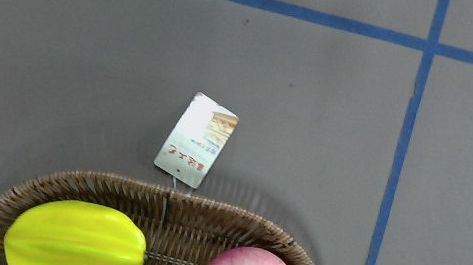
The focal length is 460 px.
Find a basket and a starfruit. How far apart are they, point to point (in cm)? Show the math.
Basket: pixel (187, 228), depth ≈ 39.4 cm
Starfruit: pixel (68, 248), depth ≈ 33.4 cm
Gap in the image plane ≈ 7.9 cm
Depth gap = 39.4 − 33.4 = 6.0 cm
Total distance = √(gap in the image plane² + depth gap²) = √(7.9² + 6.0²) = 9.9 cm
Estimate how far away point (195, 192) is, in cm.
40.0
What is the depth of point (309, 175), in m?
0.405
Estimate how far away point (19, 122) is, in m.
0.386
